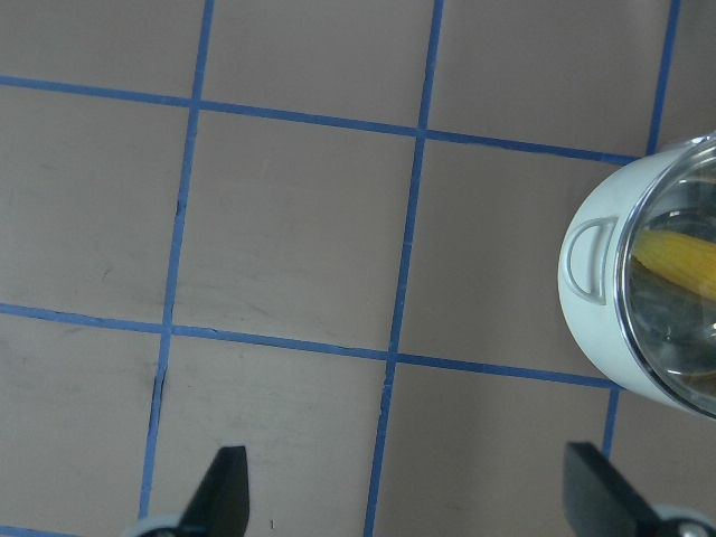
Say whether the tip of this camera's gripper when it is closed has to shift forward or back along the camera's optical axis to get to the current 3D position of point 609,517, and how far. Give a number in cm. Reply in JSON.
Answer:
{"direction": "back", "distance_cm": 4.3}

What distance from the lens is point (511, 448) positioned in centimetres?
55.0

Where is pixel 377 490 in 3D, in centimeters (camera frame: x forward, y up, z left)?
(55.0, -23.7, -1.5)

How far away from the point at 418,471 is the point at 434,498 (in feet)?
0.109

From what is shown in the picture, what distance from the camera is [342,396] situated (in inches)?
21.57

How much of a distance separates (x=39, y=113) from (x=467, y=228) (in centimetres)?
46.6

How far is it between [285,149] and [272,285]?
14.4 centimetres

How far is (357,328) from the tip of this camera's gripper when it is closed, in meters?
0.387

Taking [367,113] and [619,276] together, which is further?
[367,113]

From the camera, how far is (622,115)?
54.6 cm

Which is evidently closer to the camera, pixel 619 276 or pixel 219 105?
pixel 619 276

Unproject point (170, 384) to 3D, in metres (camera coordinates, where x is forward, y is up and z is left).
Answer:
(0.547, -0.123, 0.203)

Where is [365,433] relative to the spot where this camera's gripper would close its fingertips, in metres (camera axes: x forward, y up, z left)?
(0.388, -0.117, 0.009)

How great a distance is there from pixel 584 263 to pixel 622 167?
170 millimetres

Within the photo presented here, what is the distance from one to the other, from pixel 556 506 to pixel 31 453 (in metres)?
0.561

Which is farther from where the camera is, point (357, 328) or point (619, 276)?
point (357, 328)

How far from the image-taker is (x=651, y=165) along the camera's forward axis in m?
0.450

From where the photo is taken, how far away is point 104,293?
54.5 cm

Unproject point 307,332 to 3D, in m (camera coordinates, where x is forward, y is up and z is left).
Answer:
(0.547, -0.069, 0.059)

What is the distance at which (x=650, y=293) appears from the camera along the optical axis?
50.8 cm

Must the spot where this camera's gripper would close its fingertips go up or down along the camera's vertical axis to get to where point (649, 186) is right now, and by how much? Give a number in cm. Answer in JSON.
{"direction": "up", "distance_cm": 12.4}

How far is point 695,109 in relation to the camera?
21.51 inches

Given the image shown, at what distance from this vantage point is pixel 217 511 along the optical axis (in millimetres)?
117

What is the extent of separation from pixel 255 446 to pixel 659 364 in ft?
1.293

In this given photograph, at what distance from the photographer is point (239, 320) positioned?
0.547 metres
